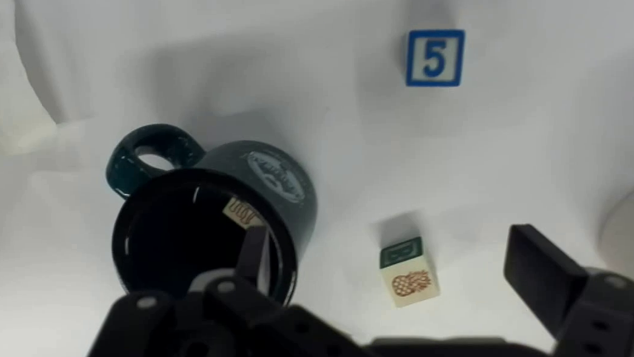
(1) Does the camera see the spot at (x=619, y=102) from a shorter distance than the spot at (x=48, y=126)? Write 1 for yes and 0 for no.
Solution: 1
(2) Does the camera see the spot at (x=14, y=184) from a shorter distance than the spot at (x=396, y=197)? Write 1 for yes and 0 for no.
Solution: 0
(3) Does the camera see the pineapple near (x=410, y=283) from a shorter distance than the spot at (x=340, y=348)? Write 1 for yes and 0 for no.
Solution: 0
